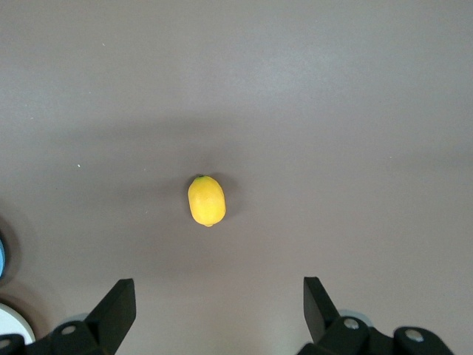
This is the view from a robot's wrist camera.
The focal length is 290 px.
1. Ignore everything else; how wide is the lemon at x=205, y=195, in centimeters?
6.0 centimeters
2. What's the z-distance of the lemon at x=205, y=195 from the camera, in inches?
18.7 inches
